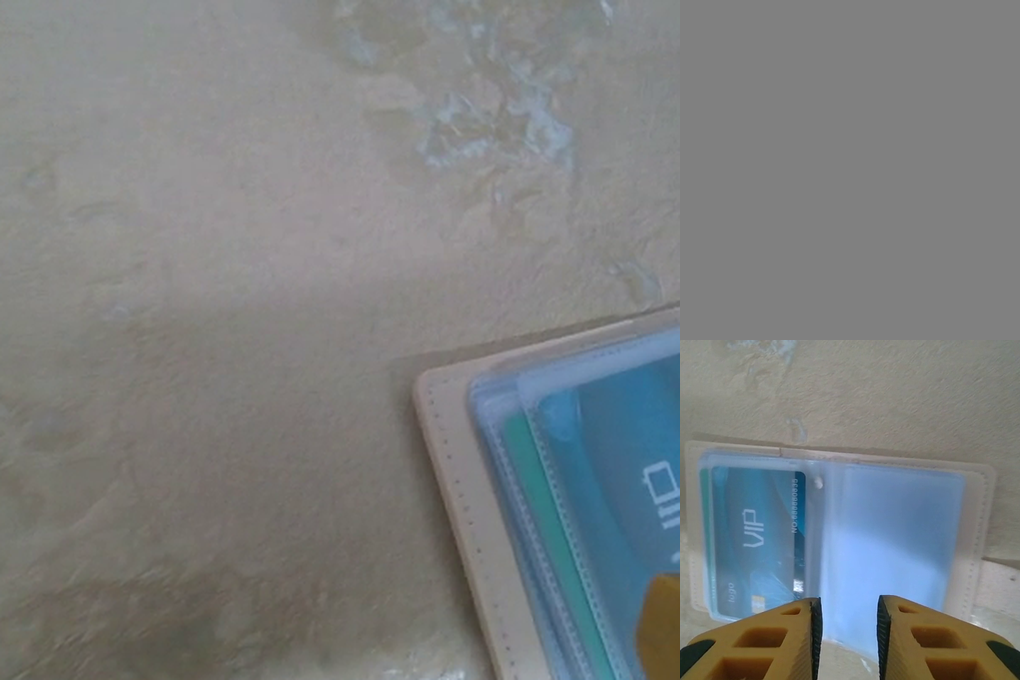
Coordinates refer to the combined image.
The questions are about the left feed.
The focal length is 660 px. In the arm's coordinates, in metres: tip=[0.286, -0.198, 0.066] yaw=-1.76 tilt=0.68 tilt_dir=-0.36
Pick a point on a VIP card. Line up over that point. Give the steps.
VIP card: at (677, 476)
Going straight down, the gripper lands at: (272, 578)
Gap right in the picture ≈ 0.087 m
Gap up in the picture ≈ 0.022 m
Picture right, in the arm's axes = (cos(yaw), sin(yaw)) = (cos(-1.76), sin(-1.76)) = (-0.188, -0.982)
Picture up, in the arm's axes = (-sin(yaw), cos(yaw)) = (0.982, -0.188)
Move = gap right × picture right + gap up × picture up = 0.087 × (-0.188, -0.982) + 0.022 × (0.982, -0.188) = (0.005, -0.090) m
Target = tip + move = (0.286, -0.198) + (0.005, -0.090) = (0.291, -0.288) m
Distance to move = √(0.005² + (-0.090)²) = 0.090 m
Already lined up (within 0.02 m)? 0.090 ≥ 0.02, so no
